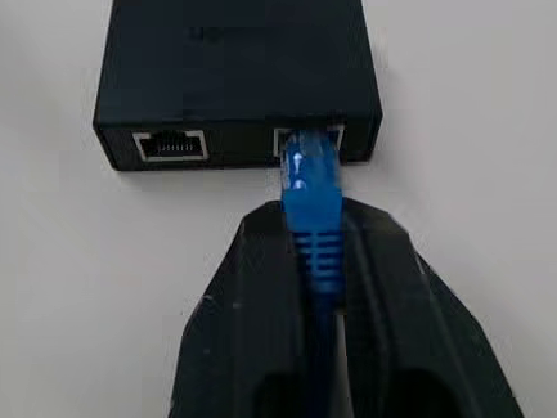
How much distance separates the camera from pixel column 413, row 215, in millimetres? Estimated at 105 mm.
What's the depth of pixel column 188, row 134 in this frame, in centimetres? The camera is 9.5 cm from pixel column 188, row 134.
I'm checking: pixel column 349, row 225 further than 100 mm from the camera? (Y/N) N.
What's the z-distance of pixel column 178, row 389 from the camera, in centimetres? 6.2 cm from the camera.
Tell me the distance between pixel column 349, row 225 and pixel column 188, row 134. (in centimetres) That's roughly 3.5 cm.
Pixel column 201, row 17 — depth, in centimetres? The camera is 10.1 cm from pixel column 201, row 17.
